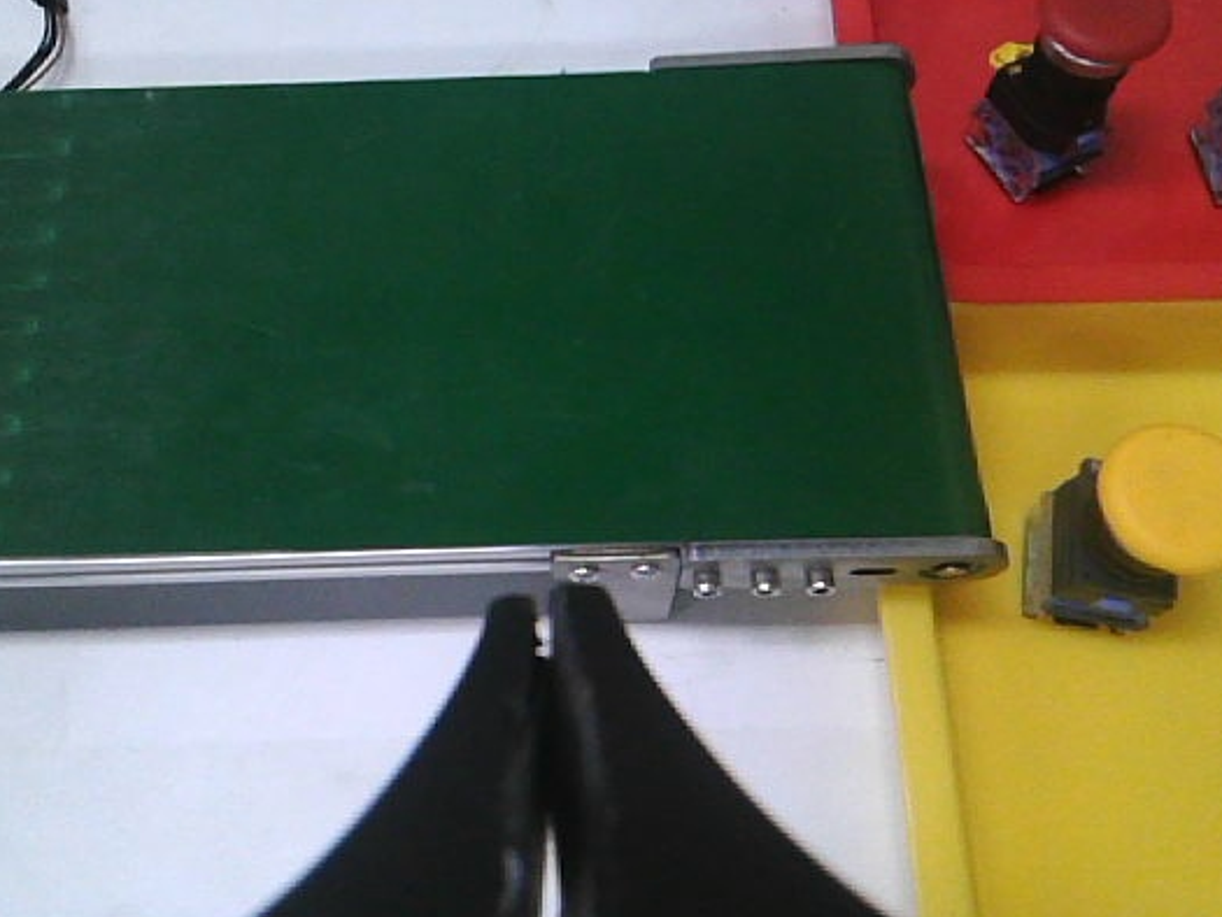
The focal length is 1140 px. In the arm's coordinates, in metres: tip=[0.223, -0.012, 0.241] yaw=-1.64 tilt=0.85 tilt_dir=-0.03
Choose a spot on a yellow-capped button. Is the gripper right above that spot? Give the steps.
Yellow-capped button: pixel (1183, 501)
Spot straight below the gripper: (614, 870)
Offset right in the picture: about 0.140 m
Offset up in the picture: about 0.073 m
Picture right, in the arm's axes = (cos(yaw), sin(yaw)) = (cos(-1.64), sin(-1.64)) = (-0.069, -0.998)
Picture up, in the arm's axes = (-sin(yaw), cos(yaw)) = (0.998, -0.069)
Move = offset right * picture right + offset up * picture up = 0.140 * (-0.069, -0.998) + 0.073 * (0.998, -0.069) = (0.063, -0.145) m
Goal = tip + move = (0.223, -0.012) + (0.063, -0.145) = (0.286, -0.157) m
Length of the move = sqrt(0.063^2 + (-0.145)^2) = 0.158 m
Lined up (within 0.02 m)? 0.158 >= 0.02, so no
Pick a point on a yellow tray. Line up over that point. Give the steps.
Yellow tray: pixel (1099, 778)
Spot straight below the gripper: (614, 870)
Offset right in the picture: about 0.135 m
Offset up in the picture: about 0.021 m
Picture right, in the arm's axes = (cos(yaw), sin(yaw)) = (cos(-1.64), sin(-1.64)) = (-0.069, -0.998)
Picture up, in the arm's axes = (-sin(yaw), cos(yaw)) = (0.998, -0.069)
Move = offset right * picture right + offset up * picture up = 0.135 * (-0.069, -0.998) + 0.021 * (0.998, -0.069) = (0.012, -0.136) m
Goal = tip + move = (0.223, -0.012) + (0.012, -0.136) = (0.235, -0.148) m
Length of the move = sqrt(0.012^2 + (-0.136)^2) = 0.137 m
Lined up to begin with (within 0.02 m)? 0.137 >= 0.02, so no
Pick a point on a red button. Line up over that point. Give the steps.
Red button: pixel (1104, 10)
Spot straight below the gripper: (614, 870)
Offset right in the picture: about 0.155 m
Offset up in the picture: about 0.225 m
Picture right, in the arm's axes = (cos(yaw), sin(yaw)) = (cos(-1.64), sin(-1.64)) = (-0.069, -0.998)
Picture up, in the arm's axes = (-sin(yaw), cos(yaw)) = (0.998, -0.069)
Move = offset right * picture right + offset up * picture up = 0.155 * (-0.069, -0.998) + 0.225 * (0.998, -0.069) = (0.214, -0.170) m
Goal = tip + move = (0.223, -0.012) + (0.214, -0.170) = (0.437, -0.182) m
Length of the move = sqrt(0.214^2 + (-0.170)^2) = 0.273 m
Lined up to begin with (within 0.02 m)? 0.273 >= 0.02, so no
